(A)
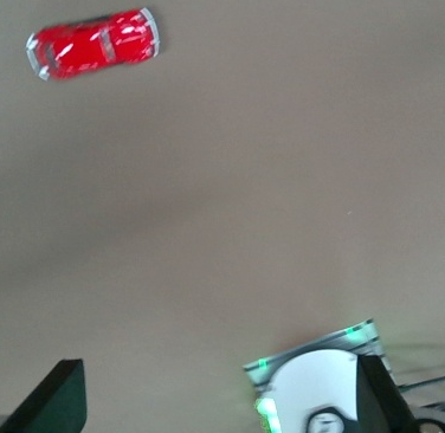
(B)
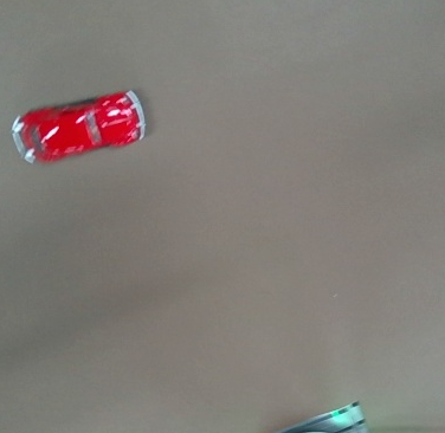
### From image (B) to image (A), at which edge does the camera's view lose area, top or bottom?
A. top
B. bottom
A. top

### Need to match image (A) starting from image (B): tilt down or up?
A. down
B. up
A. down

